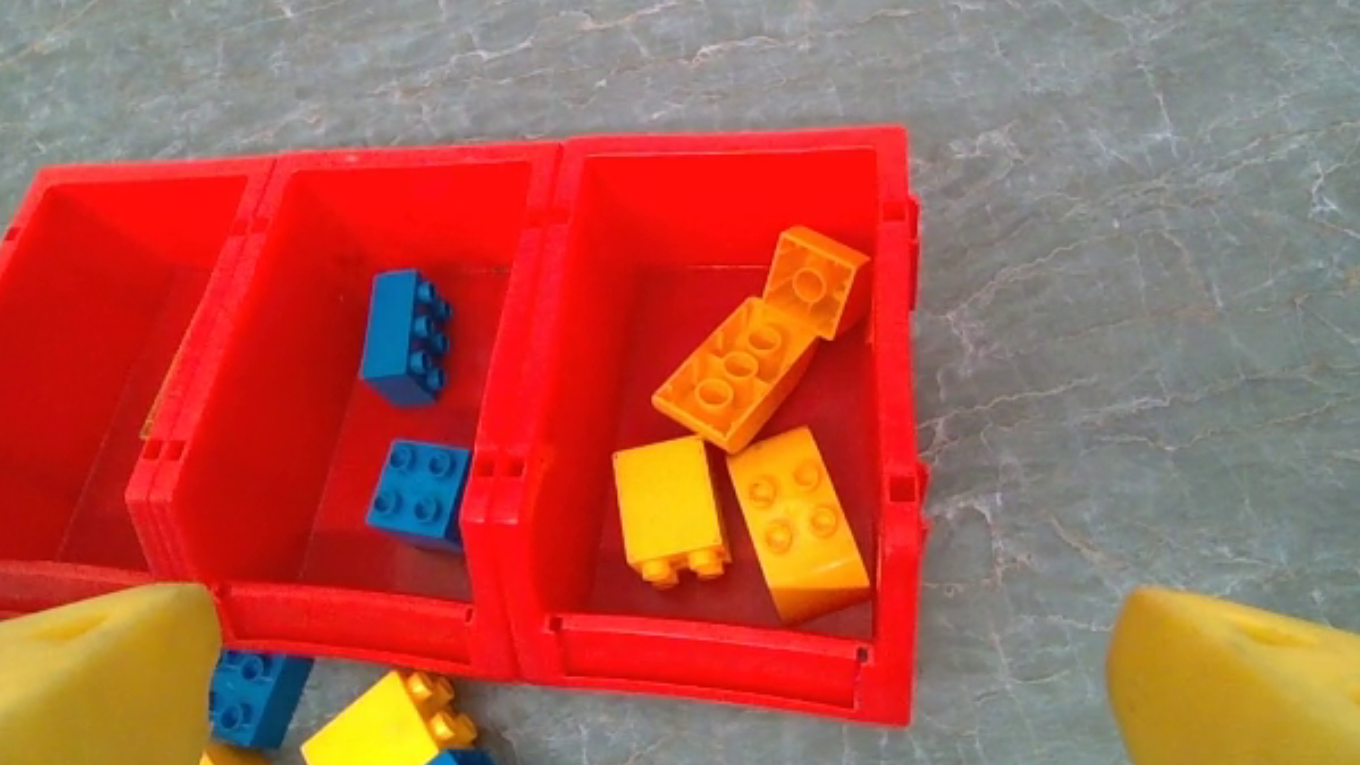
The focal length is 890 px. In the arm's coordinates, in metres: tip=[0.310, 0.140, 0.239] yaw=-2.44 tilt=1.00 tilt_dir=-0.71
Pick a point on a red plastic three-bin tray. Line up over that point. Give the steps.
Red plastic three-bin tray: pixel (207, 457)
Where the gripper would land: (835, 748)
Gap right in the picture ≈ -0.198 m
Gap up in the picture ≈ 0.088 m
Picture right, in the arm's axes = (cos(yaw), sin(yaw)) = (cos(-2.44), sin(-2.44)) = (-0.764, -0.645)
Picture up, in the arm's axes = (-sin(yaw), cos(yaw)) = (0.645, -0.764)
Move = gap right · picture right + gap up · picture up = -0.198 · (-0.764, -0.645) + 0.088 · (0.645, -0.764) = (0.208, 0.060) m
Goal = tip + move = (0.310, 0.140) + (0.208, 0.060) = (0.518, 0.200) m
Length of the move = √(0.208² + 0.060²) = 0.216 m
Lined up already (within 0.02 m)? 0.216 ≥ 0.02, so no
